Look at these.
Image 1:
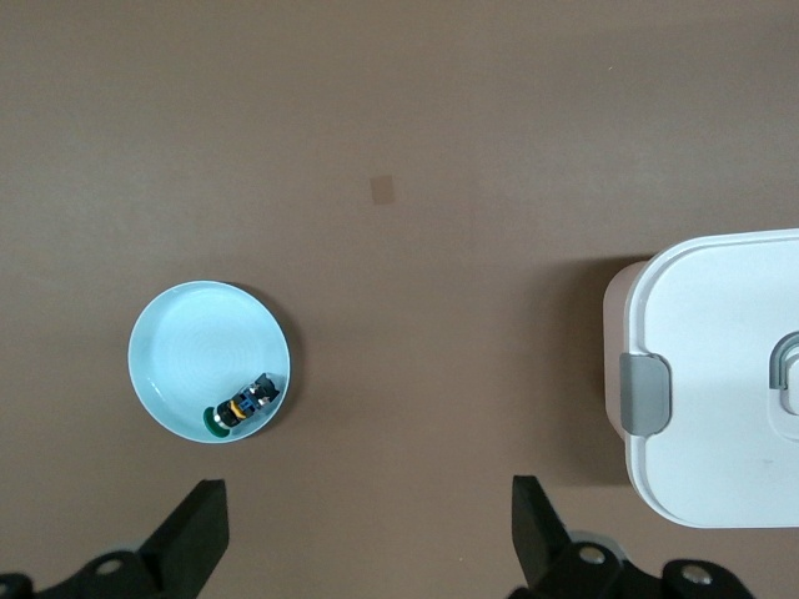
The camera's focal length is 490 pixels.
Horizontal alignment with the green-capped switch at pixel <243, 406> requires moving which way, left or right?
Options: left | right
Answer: left
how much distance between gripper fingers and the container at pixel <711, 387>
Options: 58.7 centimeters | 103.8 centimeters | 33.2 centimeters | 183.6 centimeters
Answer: 33.2 centimeters
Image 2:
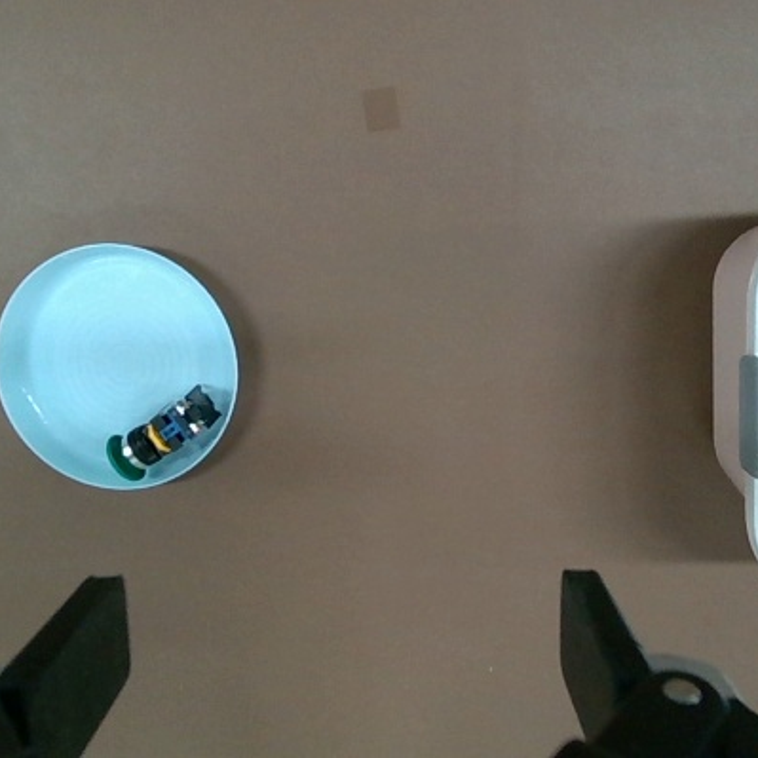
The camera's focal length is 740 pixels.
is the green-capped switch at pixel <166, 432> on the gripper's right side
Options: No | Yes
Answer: No
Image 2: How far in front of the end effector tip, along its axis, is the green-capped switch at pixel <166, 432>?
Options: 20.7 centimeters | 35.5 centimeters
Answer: 35.5 centimeters
